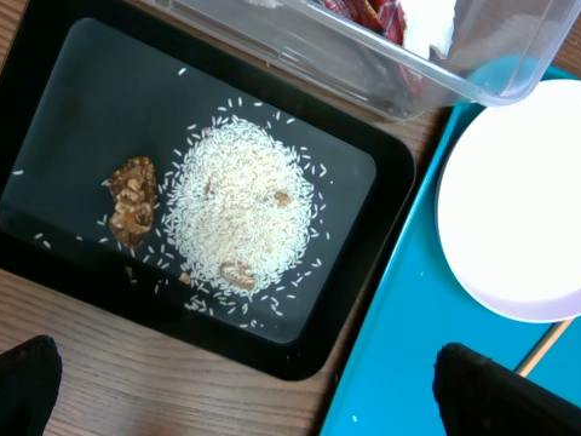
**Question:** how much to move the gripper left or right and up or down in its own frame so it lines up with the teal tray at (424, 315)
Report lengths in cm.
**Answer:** 14.4 centimeters right / 14.1 centimeters down

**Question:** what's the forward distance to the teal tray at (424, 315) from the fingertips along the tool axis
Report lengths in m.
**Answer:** About 0.184 meters

